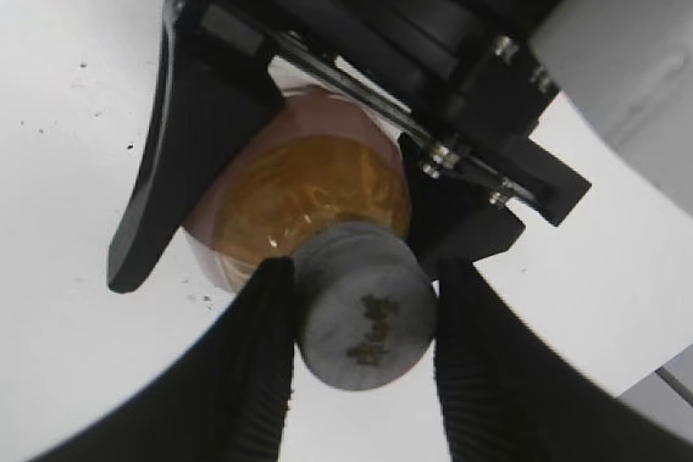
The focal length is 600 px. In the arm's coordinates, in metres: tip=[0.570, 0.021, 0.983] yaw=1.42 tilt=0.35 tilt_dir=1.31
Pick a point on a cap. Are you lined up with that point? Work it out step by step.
Cap: pixel (365, 322)
Where the gripper would land: (368, 309)
Offset right in the image ~ -0.005 m
Offset up in the image ~ 0.006 m (measured parallel to the ground, though from here the point appears below the landing spot)
Image right, in the arm's axes = (cos(yaw), sin(yaw)) = (cos(1.42), sin(1.42)) = (0.150, 0.989)
Image up, in the arm's axes = (-sin(yaw), cos(yaw)) = (-0.989, 0.150)
Move = offset right * image right + offset up * image up = -0.005 * (0.150, 0.989) + 0.006 * (-0.989, 0.150) = (-0.007, -0.004) m
Target = tip + move = (0.570, 0.021) + (-0.007, -0.004) = (0.563, 0.017) m
Distance to move = sqrt((-0.007)**2 + (-0.004)**2) = 0.008 m
Lined up (within 0.02 m)? 0.008 < 0.02, so yes
